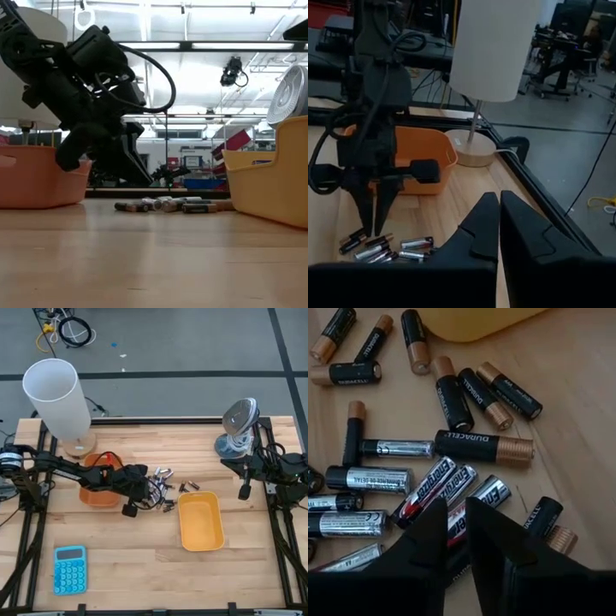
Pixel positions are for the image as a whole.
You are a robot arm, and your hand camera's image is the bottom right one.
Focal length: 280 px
**Question:** Sighting down the gripper, is the silvery battery at (488, 491) within 4.3 cm of that line? Format: JSON
**Answer:** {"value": true}

**Question:** The silvery battery at (488, 491) is how far from the camera, in cm? A rough figure will do. Format: JSON
**Answer:** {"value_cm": 13}

